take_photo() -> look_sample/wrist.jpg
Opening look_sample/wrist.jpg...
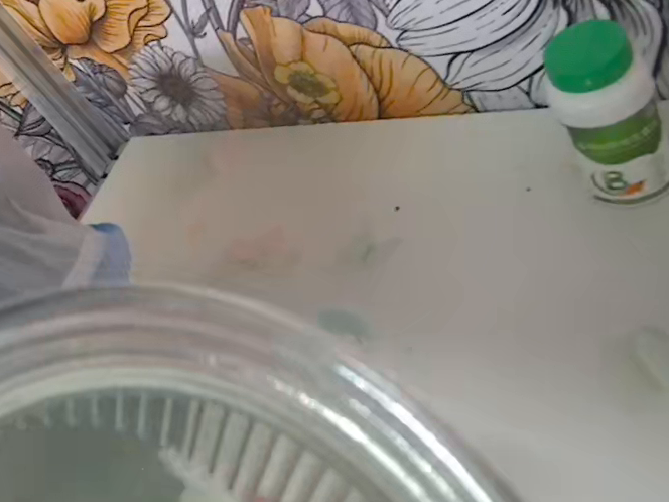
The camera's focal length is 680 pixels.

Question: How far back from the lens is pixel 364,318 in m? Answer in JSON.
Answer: {"result_m": 0.521}

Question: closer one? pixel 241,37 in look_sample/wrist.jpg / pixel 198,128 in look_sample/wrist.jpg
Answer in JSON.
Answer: {"result": "pixel 241,37 in look_sample/wrist.jpg"}

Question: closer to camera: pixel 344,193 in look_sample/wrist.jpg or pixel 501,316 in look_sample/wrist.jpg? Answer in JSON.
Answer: {"result": "pixel 501,316 in look_sample/wrist.jpg"}

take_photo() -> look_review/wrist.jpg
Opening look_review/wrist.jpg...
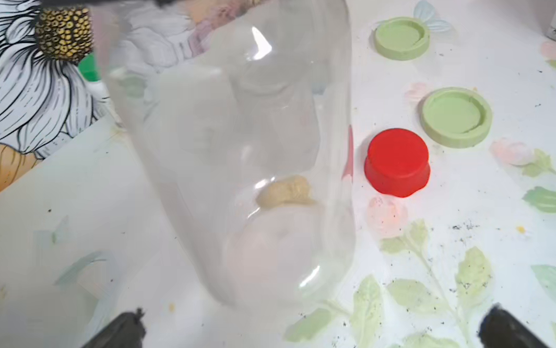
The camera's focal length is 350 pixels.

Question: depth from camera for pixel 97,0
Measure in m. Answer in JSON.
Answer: {"result_m": 0.079}

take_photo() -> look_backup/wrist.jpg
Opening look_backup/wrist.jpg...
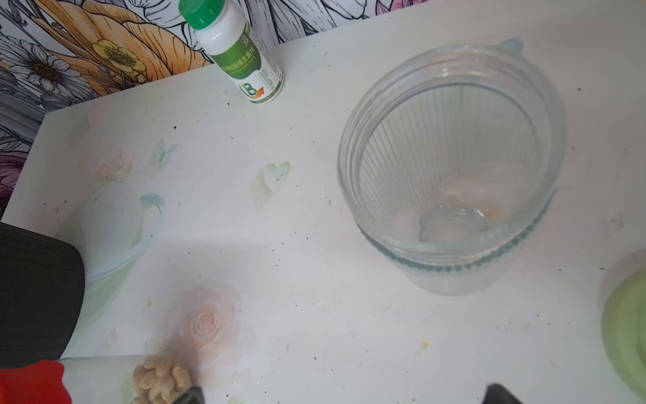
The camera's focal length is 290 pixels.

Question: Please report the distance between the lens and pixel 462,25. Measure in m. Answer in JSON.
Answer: {"result_m": 0.279}

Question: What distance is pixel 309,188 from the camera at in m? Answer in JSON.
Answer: {"result_m": 0.291}

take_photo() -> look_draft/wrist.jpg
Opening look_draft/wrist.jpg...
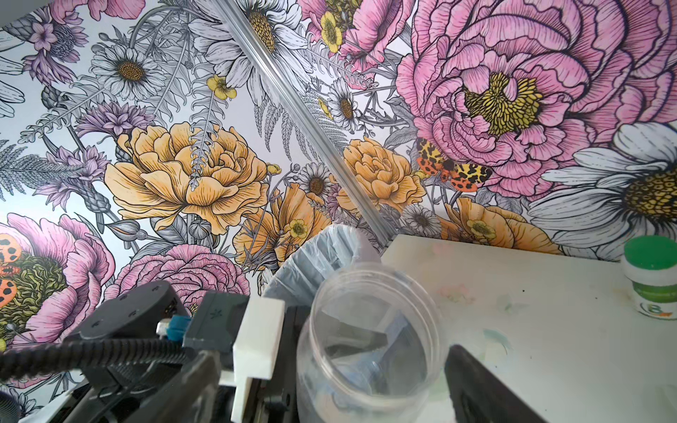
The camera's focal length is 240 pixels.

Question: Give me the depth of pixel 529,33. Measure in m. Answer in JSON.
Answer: {"result_m": 0.283}

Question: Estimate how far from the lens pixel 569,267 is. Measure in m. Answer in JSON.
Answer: {"result_m": 0.417}

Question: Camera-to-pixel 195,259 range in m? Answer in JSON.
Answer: {"result_m": 0.613}

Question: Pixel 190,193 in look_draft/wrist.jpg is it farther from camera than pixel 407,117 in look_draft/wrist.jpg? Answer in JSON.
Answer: {"result": true}

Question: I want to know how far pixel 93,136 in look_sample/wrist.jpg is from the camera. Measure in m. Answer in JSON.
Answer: {"result_m": 0.831}

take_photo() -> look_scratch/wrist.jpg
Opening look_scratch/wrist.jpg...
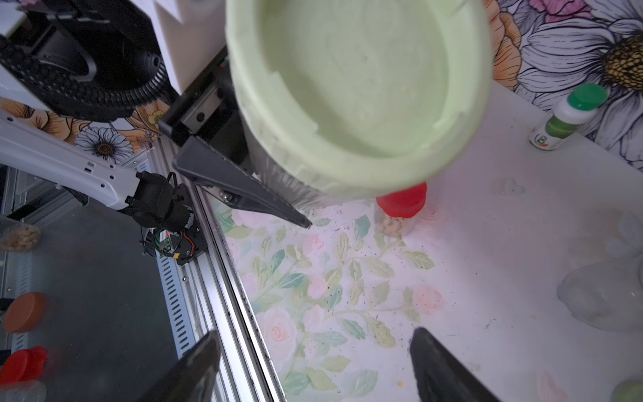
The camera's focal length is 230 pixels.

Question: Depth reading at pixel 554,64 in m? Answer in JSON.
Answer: {"result_m": 0.422}

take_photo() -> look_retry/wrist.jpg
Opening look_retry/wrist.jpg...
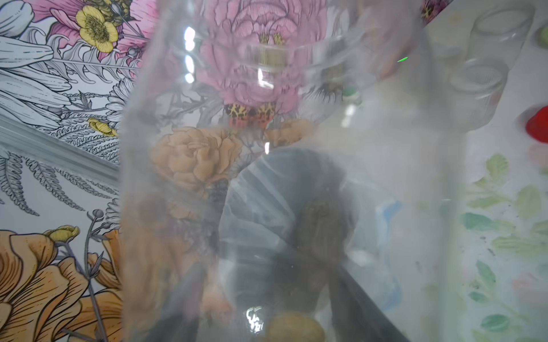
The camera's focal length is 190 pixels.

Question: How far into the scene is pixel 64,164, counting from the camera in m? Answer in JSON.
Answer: {"result_m": 0.408}

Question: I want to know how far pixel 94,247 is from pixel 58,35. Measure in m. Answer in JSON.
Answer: {"result_m": 0.355}

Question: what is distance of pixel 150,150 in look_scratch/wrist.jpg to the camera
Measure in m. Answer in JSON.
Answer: {"result_m": 0.662}

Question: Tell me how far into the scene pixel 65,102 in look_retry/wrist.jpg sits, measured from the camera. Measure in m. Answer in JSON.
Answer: {"result_m": 0.383}

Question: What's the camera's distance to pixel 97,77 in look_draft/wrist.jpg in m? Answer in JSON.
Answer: {"result_m": 0.511}

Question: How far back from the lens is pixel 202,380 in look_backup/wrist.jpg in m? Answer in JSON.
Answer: {"result_m": 0.266}

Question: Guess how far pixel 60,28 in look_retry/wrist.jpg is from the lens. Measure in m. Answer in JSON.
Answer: {"result_m": 0.327}

